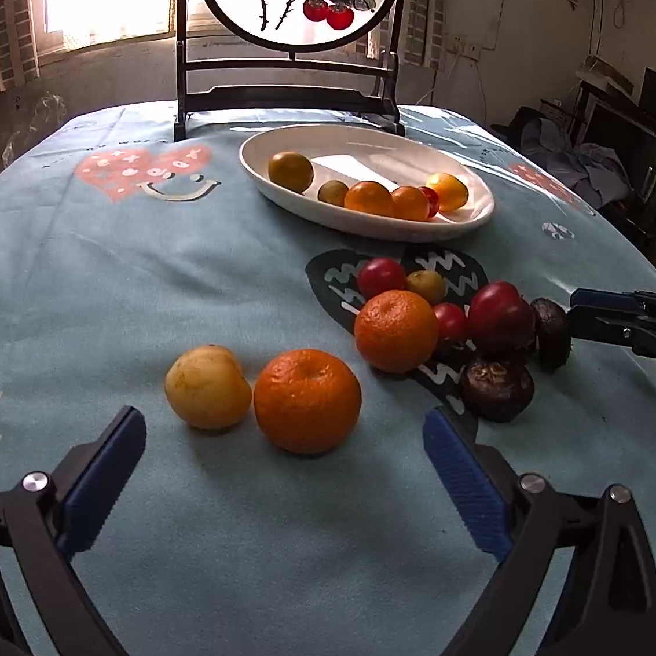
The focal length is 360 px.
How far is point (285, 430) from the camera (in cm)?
13.3
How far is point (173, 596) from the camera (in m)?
0.098
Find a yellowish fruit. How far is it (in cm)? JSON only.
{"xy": [207, 391], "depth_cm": 13.8}
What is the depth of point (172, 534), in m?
0.117
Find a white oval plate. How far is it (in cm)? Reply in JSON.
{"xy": [348, 153], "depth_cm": 40.4}
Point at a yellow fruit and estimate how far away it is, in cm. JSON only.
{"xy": [333, 193], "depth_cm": 27.5}
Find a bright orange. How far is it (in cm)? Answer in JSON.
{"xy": [307, 394], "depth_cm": 13.3}
